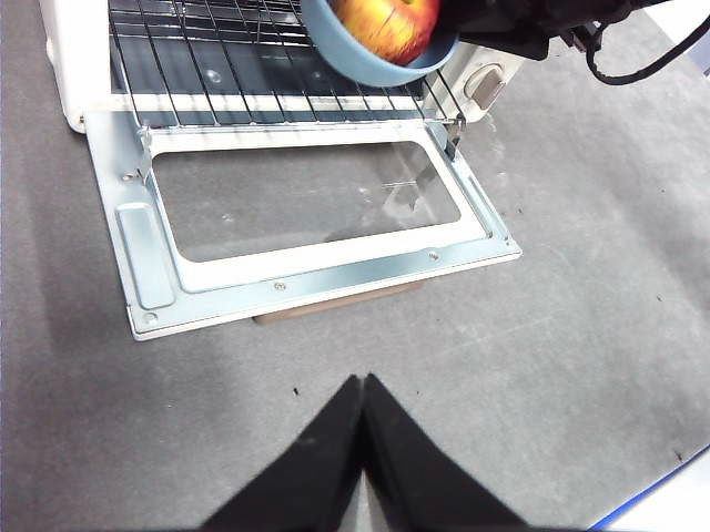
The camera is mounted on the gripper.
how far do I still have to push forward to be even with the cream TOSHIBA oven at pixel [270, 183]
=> 11.9 inches along the approach axis.
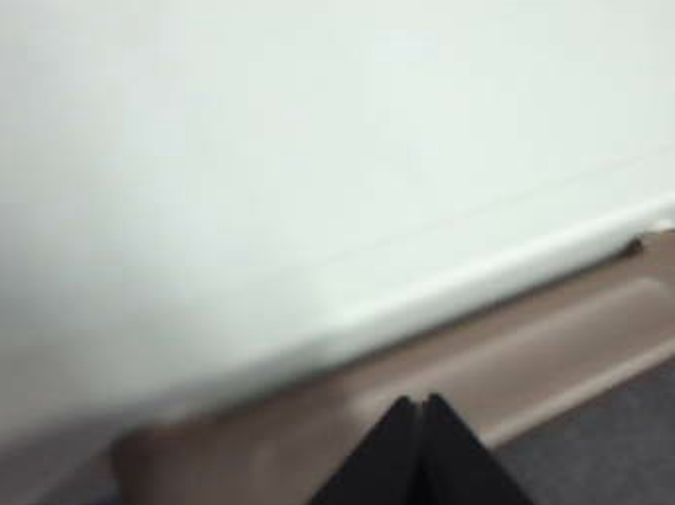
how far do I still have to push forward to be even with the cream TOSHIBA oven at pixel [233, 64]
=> 3.0 inches along the approach axis.
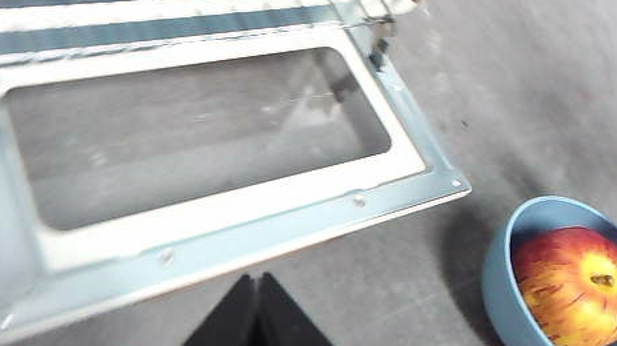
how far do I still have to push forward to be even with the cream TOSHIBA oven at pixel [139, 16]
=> 10.3 inches along the approach axis.
